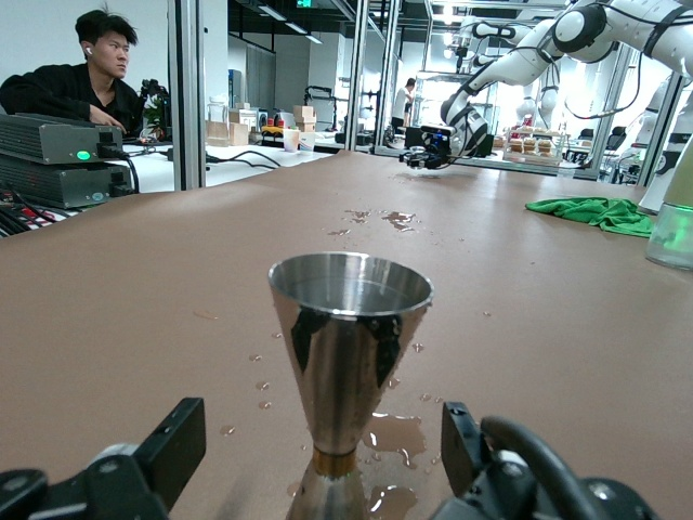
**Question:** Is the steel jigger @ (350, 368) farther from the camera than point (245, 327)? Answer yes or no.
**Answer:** No.

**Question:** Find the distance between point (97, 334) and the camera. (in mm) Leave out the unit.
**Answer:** 294

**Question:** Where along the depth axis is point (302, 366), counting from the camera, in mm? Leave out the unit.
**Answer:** 113

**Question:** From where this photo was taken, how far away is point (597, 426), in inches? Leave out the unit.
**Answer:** 9.8

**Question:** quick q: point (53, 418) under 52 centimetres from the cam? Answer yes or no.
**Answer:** Yes.

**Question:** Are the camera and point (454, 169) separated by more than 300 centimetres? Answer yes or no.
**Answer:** No.

